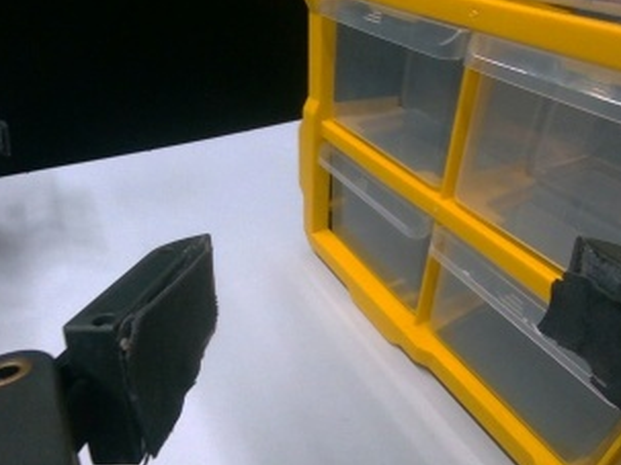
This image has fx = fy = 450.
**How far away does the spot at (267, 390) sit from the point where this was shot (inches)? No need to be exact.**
11 in or so.

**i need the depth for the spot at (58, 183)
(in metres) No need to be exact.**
Roughly 0.48 m from the viewpoint.

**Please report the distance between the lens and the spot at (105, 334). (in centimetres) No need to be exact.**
I'd say 6 cm.

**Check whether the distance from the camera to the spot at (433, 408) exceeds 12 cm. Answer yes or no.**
yes

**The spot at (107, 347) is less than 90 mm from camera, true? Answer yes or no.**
yes

